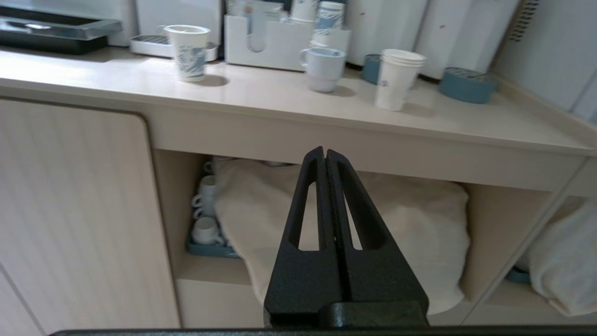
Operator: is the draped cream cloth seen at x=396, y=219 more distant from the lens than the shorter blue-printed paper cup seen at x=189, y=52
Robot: Yes.
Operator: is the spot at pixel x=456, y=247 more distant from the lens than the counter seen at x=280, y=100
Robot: Yes.
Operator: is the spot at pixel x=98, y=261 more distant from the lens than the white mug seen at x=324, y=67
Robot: Yes.
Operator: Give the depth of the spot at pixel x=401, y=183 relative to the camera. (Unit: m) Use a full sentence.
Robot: Looking through the camera, the spot at pixel x=401, y=183 is about 0.857 m away.
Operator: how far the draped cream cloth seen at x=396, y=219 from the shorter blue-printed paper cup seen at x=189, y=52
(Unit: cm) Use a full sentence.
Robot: The real-world distance between the draped cream cloth seen at x=396, y=219 and the shorter blue-printed paper cup seen at x=189, y=52 is approximately 61.3 cm.
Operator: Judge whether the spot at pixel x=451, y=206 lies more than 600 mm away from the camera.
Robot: Yes.
